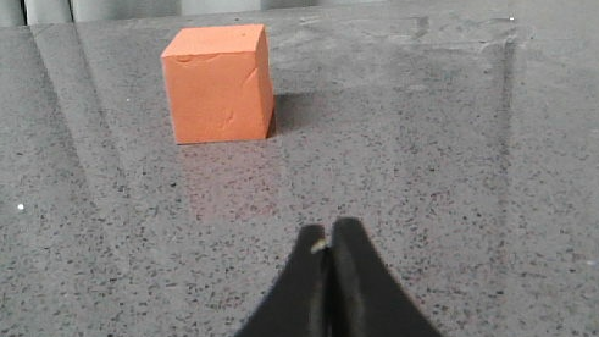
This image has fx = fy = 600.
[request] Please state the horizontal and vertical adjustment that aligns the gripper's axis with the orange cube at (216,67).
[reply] Left: 75 mm / down: 41 mm
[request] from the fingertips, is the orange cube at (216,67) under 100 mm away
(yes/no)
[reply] No
